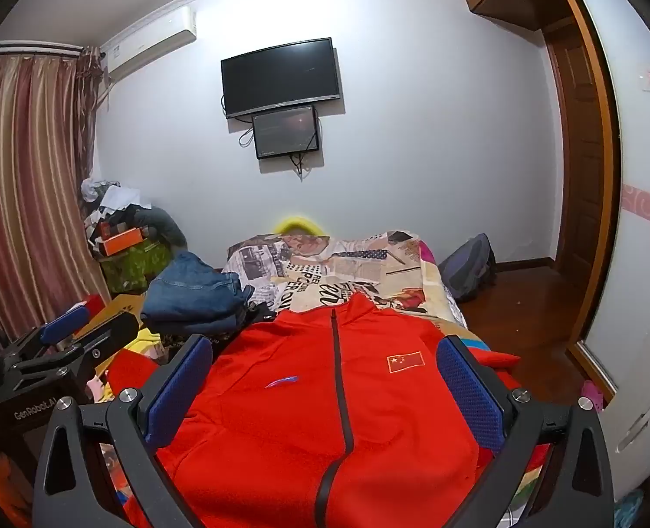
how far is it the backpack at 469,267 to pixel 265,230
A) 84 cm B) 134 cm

B

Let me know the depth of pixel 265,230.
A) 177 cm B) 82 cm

A

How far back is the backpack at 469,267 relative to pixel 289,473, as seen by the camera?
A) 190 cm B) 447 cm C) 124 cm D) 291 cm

C

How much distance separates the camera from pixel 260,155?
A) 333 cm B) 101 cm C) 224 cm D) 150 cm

D

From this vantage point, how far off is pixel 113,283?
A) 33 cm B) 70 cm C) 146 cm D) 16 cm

C

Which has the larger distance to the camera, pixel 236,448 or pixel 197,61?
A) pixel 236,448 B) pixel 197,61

B

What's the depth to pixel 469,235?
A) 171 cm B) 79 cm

A

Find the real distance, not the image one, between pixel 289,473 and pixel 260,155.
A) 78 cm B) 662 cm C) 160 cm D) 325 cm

C

